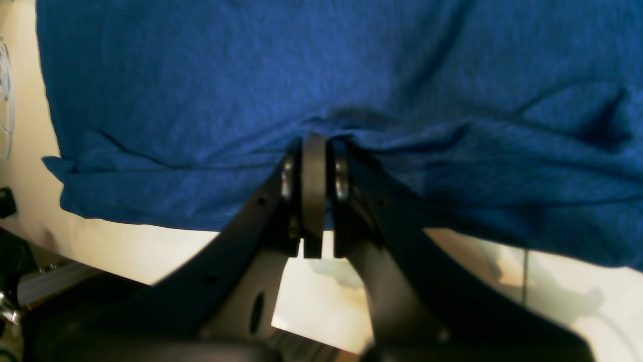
please estimate depth for the t-shirt at (252,65)
Answer in cm. Leave out the unit.
=> 18.7
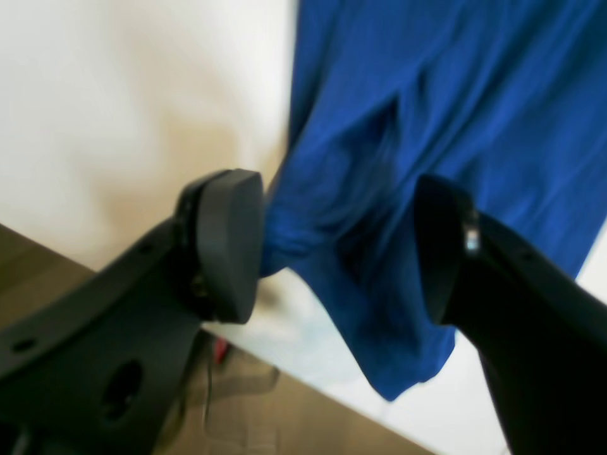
please estimate depth for the t-shirt at (466,114)
Answer in cm. Leave out the unit.
=> 13.8
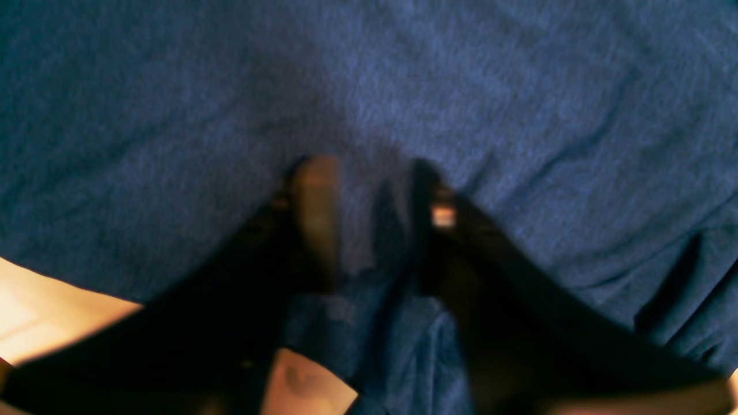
please estimate depth for the t-shirt at (173,115)
Answer in cm. Leave out the unit.
=> 11.9
